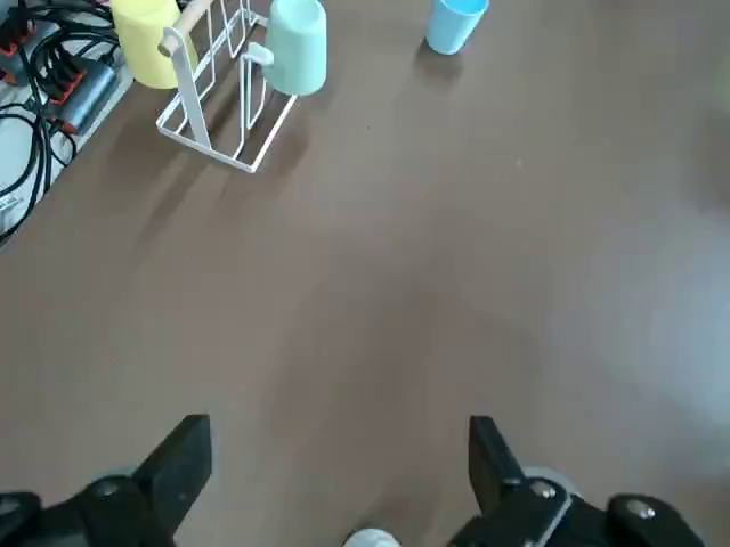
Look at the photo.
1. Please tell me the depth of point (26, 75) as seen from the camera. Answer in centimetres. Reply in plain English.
The z-distance from the camera to point (26, 75) is 53.4 centimetres.
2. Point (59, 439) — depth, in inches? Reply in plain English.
The depth of point (59, 439) is 17.0 inches.
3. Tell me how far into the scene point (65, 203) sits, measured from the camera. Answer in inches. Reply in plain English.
Seen from the camera, point (65, 203) lies at a depth of 19.9 inches.
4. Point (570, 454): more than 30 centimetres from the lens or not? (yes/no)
yes
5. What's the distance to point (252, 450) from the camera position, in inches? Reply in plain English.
From where the picture was taken, point (252, 450) is about 18.2 inches away.
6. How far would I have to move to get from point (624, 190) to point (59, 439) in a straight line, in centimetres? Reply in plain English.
Point (59, 439) lies at a distance from point (624, 190) of about 78.3 centimetres.
